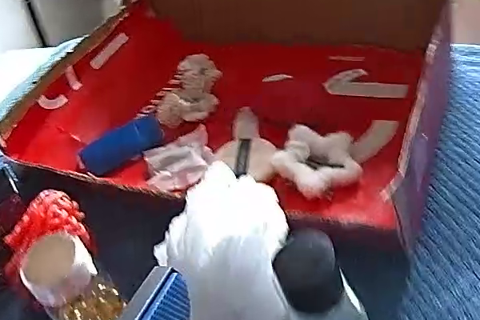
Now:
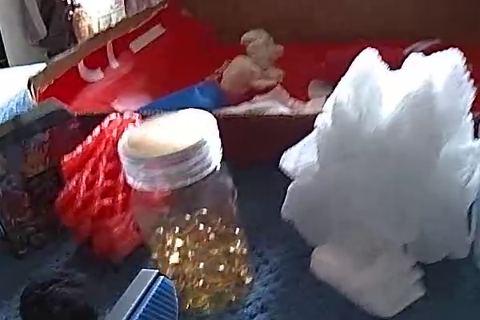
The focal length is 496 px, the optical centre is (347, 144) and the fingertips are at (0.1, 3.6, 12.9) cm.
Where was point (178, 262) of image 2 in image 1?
out of view
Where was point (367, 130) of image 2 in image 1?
[195, 263]
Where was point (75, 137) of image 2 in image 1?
[17, 212]
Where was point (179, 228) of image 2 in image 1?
[85, 302]
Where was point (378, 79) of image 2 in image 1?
[200, 224]
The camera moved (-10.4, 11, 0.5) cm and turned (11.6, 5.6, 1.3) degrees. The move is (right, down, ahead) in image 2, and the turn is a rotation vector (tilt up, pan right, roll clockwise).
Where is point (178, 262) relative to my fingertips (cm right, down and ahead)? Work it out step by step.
Same point in image 1: out of view, so can't triangulate
Depth by eye ≈ 19.4 cm
Right of the camera ≈ -7.1 cm
Down from the camera ≈ 4.9 cm
From the fingertips = (right, down, depth) - fingertips = (-7.1, 4.9, 19.4) - (0.1, 3.6, 12.9) = (-7.2, 1.3, 6.5) cm
Between the fingers? no
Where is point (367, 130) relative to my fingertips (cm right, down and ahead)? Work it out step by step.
Same point in image 1: (195, 263)
Lens distortion: large, but it has little effect on this depth
With the camera's turn undone = (195, 263) rotated by (-11.6, -5.6, -1.3) degrees = (130, 388)
Parallax in y = 388 - 130 = 258 px
Pixels from centre = 388 - 144 = 244 px
Depth = (focal length · move down - pixels from centre · move ahead) / parallax = (496 · 11 - 244 · 0.5) / 258 = (5456 - 122) / 258 = 5334 / 258 = 20.7 cm
Right of the camera = (x - centre x) · depth / focal length = (367 - 347) · 20.7 / 496 = 0.8 cm
Down from the camera = (y - centre y) · depth / focal length = (130 - 144) · 20.7 / 496 = -0.6 cm
From the fingertips = (right, down, depth) - fingertips = (0.8, -0.6, 20.7) - (0.1, 3.6, 12.9) = (0.7, -4.2, 7.8) cm
Between the fingers? no
